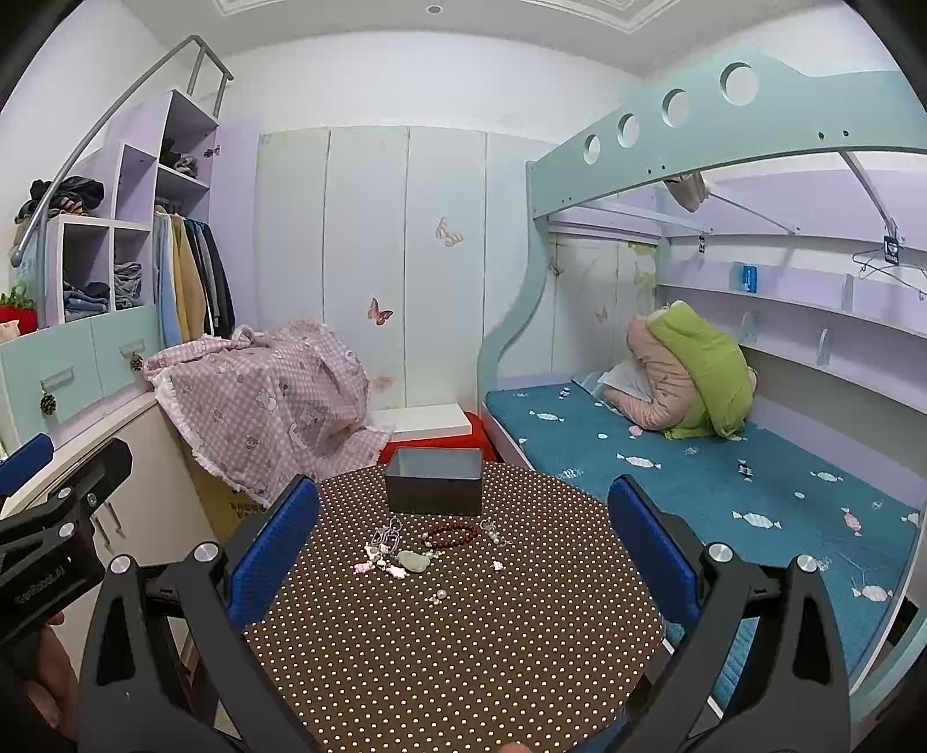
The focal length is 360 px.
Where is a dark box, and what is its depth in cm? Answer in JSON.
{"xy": [426, 479], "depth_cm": 49.6}
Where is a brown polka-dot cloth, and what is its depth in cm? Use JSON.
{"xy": [532, 652], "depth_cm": 27.3}
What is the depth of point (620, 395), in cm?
156.3
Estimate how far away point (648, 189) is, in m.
1.768
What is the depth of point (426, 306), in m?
1.732
